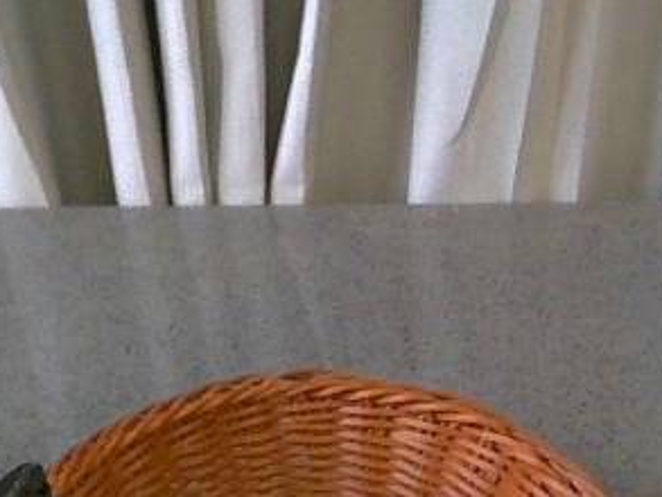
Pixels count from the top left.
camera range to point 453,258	56.9 centimeters.
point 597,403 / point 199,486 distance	20.7 centimeters.
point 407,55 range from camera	59.4 centimeters.
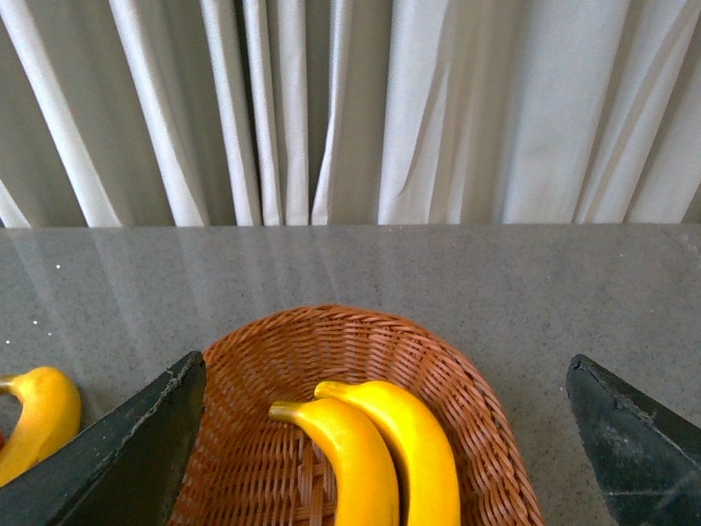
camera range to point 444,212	62.1 centimeters.
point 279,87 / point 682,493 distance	54.1 centimeters.
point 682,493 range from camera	6.9 centimeters.
